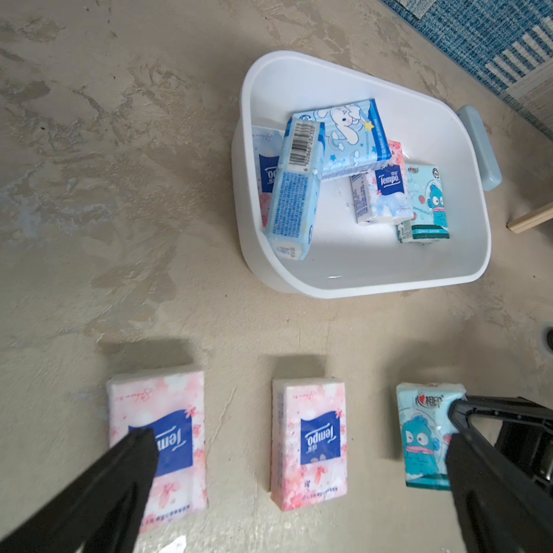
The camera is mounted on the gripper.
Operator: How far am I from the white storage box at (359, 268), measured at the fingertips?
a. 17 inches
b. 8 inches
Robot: b.
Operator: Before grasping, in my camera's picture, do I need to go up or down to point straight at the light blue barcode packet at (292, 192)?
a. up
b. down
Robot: a.
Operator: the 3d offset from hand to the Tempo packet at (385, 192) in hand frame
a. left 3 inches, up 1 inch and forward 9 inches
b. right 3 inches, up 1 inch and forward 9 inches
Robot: b.
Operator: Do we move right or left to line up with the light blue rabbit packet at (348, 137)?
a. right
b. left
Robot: a.
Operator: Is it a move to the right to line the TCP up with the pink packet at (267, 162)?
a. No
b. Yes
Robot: a.
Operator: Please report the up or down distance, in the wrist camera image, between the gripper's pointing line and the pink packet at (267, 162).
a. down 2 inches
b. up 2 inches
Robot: b.
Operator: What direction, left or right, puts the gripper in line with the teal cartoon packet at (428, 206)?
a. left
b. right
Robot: b.
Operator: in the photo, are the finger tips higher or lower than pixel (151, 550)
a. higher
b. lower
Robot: a.
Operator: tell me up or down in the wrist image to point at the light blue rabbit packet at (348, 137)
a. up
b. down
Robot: a.
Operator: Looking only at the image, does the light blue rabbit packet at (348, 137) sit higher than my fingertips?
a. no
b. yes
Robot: b.
